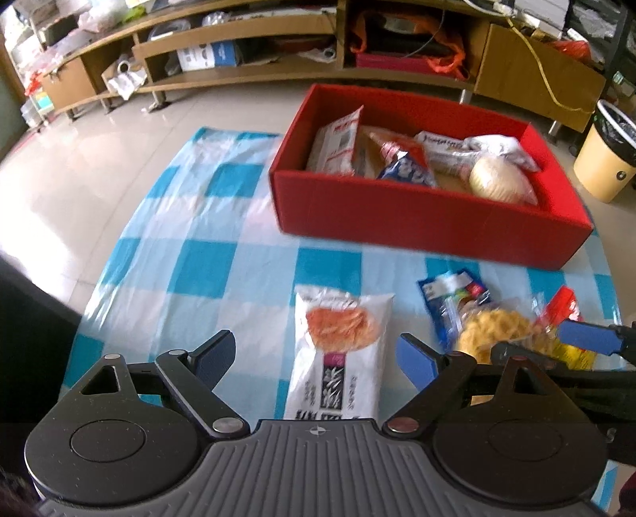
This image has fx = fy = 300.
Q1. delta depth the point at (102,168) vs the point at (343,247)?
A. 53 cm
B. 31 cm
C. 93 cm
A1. A

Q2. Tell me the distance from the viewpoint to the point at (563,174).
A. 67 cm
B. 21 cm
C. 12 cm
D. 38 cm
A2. B

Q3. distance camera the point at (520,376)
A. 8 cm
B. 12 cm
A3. A

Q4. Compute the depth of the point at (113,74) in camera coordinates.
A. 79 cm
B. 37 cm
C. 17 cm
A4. A

